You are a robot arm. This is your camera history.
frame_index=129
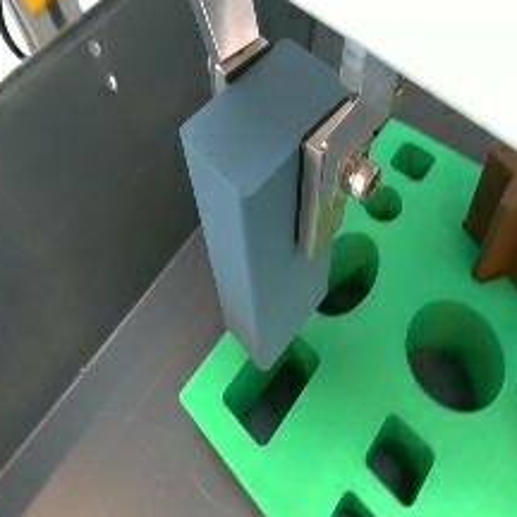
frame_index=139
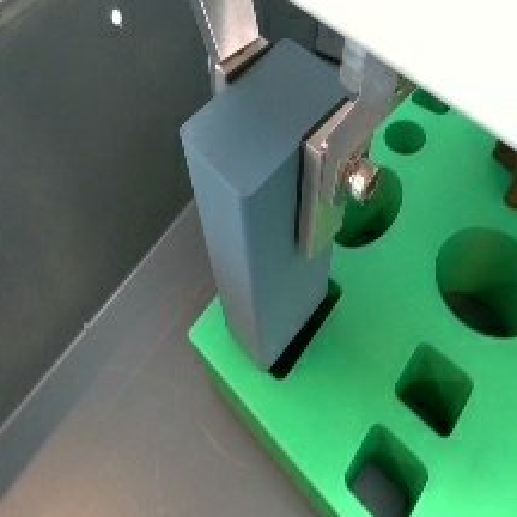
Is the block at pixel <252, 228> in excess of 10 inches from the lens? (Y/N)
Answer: N
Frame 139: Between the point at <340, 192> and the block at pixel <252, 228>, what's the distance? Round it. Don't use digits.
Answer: One inch
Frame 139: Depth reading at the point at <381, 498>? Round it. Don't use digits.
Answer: Eight inches
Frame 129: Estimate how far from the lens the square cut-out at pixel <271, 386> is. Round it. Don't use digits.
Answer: Ten inches
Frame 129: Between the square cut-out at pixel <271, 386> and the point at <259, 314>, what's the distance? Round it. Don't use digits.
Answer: Five inches
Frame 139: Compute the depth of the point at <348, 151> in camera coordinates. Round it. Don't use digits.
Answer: Four inches
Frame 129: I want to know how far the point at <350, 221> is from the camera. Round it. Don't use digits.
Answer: Ten inches
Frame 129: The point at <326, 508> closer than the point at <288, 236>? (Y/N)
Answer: N
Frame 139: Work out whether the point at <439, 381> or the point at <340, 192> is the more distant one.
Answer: The point at <439, 381>
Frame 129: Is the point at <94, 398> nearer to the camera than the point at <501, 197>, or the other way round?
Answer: The point at <501, 197>
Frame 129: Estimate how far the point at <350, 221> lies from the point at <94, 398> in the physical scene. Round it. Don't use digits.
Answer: Eight inches
